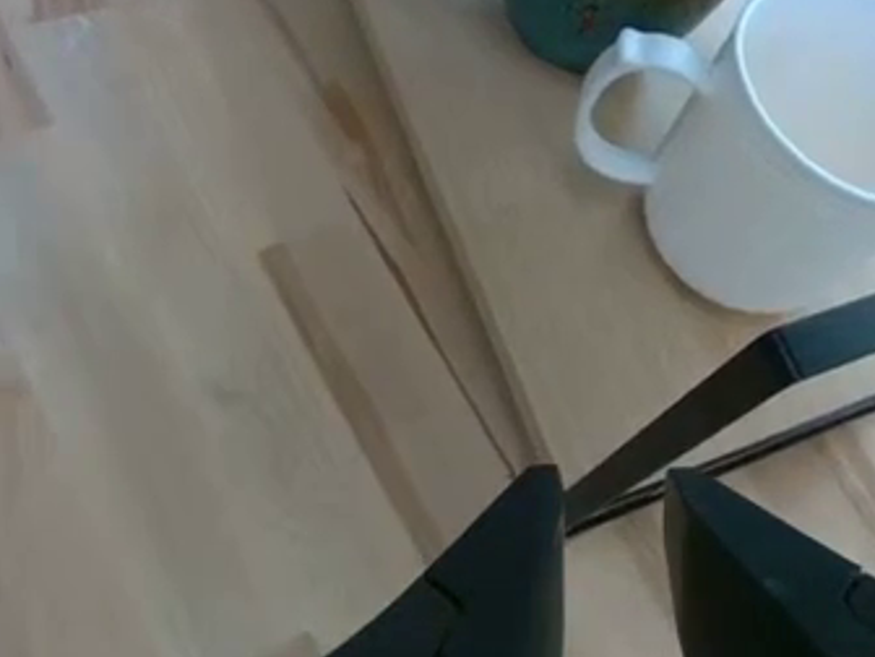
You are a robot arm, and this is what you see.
> Someone behind the camera has a finger on the handle located at (x=641, y=50). Should I tell them to slide it left or right to reach the small white mug located at (x=826, y=139)?
Right.
> Suppose a fan blew on the handle located at (x=641, y=50) from the side that faces the centre of the picture. Which way would it get pushed, left or right?
Right.
